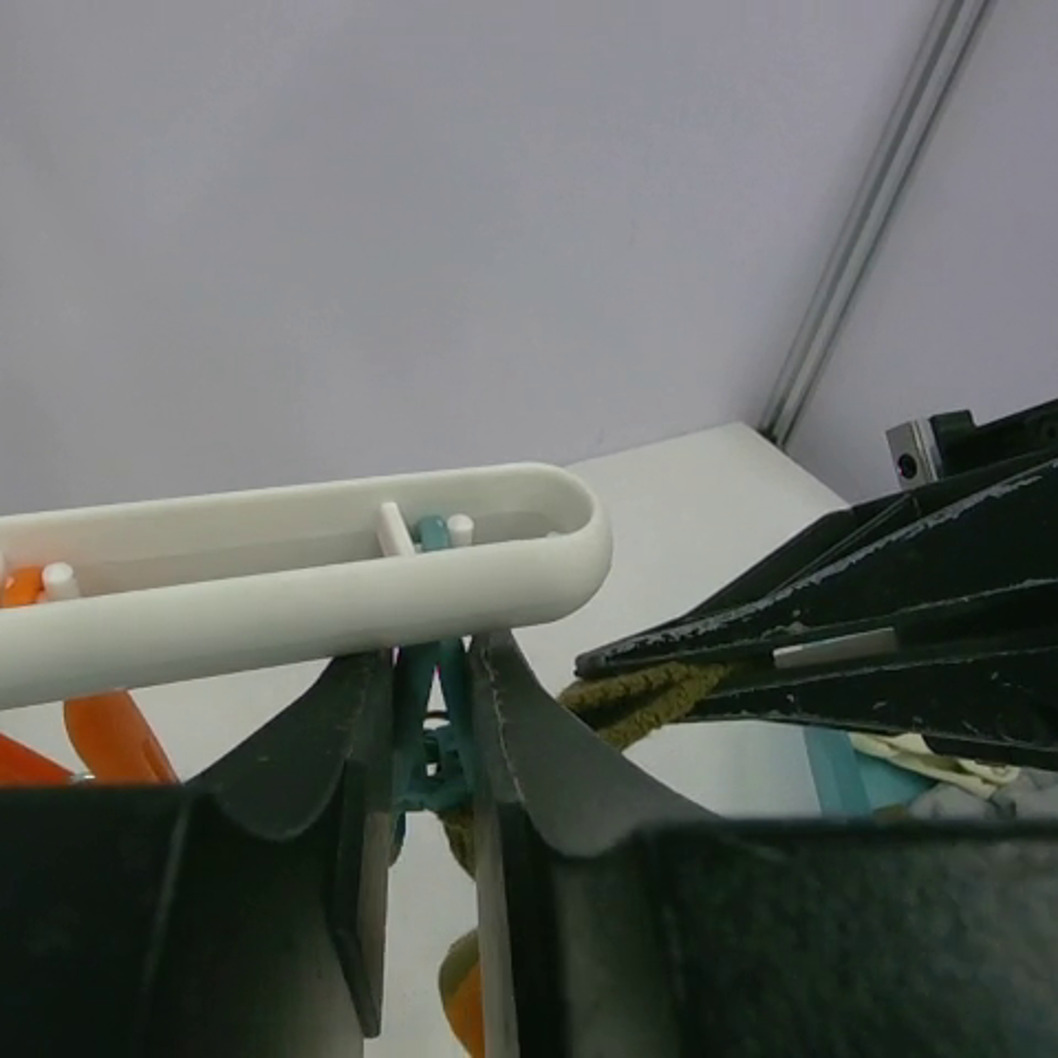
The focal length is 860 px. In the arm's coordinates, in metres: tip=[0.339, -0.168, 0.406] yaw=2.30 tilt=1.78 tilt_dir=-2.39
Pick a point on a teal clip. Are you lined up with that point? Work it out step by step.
Teal clip: pixel (430, 739)
Spot straight below the gripper: (431, 641)
Offset right in the picture ≈ -0.001 m
Offset up in the picture ≈ -0.023 m
Picture right, in the arm's axes = (cos(yaw), sin(yaw)) = (cos(2.30), sin(2.30)) = (-0.666, 0.746)
Picture up, in the arm's axes = (-sin(yaw), cos(yaw)) = (-0.746, -0.666)
Move = offset right * picture right + offset up * picture up = -0.001 * (-0.666, 0.746) + (-0.023) * (-0.746, -0.666) = (0.018, 0.015) m
Target = tip + move = (0.339, -0.168) + (0.018, 0.015) = (0.357, -0.153) m
Distance to move = sqrt(0.018^2 + 0.015^2) = 0.023 m
Lined up (within 0.02 m)? 0.023 >= 0.02, so no
